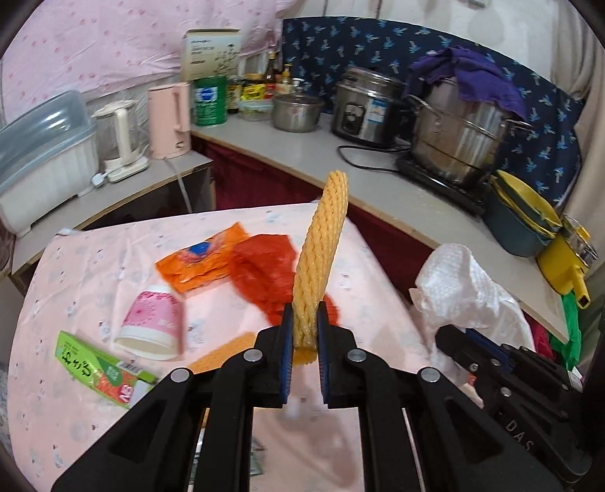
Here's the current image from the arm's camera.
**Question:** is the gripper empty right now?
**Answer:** no, it's holding something

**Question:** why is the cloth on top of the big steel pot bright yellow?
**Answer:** it isn't yellow, the cloth on the pot is purple.

**Question:** So how far away from us is the red plastic bag at [264, 274] in this picture (mm)?
**Answer:** The red plastic bag at [264, 274] lies at roughly 283 mm from the camera.

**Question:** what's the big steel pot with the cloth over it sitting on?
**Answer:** it's sitting on a flat black cooker on the counter.

**Question:** how far the orange snack wrapper at [202, 256] from the pink paper cup at [154, 325]
[mm]
**Answer:** The estimated distance from the pink paper cup at [154, 325] to the orange snack wrapper at [202, 256] is 137 mm.

